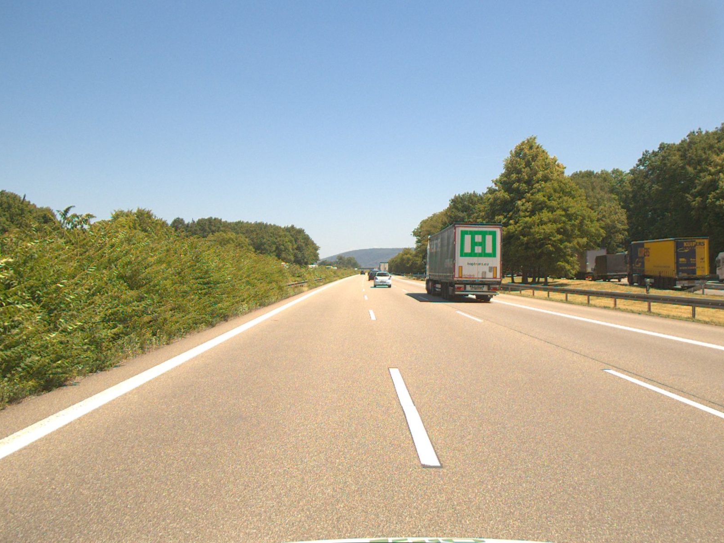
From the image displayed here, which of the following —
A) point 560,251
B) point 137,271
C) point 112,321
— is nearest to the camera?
point 112,321

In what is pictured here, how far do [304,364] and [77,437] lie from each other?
5548 mm

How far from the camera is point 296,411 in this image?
26.6ft

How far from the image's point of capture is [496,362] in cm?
1253

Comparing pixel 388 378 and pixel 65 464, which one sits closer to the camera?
pixel 65 464

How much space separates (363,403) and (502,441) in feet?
7.55

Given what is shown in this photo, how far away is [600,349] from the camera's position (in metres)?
14.9

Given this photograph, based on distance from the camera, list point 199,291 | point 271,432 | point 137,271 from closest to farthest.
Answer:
point 271,432 → point 137,271 → point 199,291

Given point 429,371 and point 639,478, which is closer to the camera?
point 639,478

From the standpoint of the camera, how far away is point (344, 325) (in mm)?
20619

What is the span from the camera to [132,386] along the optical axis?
9817 millimetres

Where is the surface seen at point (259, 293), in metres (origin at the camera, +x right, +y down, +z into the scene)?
(-4.16, 0.84, 29.81)

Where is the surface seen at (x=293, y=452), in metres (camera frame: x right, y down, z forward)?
(-0.58, 1.47, 6.27)

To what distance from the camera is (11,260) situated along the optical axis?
35.5 feet

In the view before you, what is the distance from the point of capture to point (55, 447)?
21.4 ft

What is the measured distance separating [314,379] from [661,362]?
20.8 ft

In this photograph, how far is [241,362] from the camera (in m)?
12.4

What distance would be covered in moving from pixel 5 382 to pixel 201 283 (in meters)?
12.5

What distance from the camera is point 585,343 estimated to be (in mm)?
16080

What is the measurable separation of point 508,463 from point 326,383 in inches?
177

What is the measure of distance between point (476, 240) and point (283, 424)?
30795mm

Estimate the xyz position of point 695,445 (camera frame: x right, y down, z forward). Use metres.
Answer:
(3.01, 1.50, 6.49)

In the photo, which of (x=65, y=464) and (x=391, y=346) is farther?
(x=391, y=346)
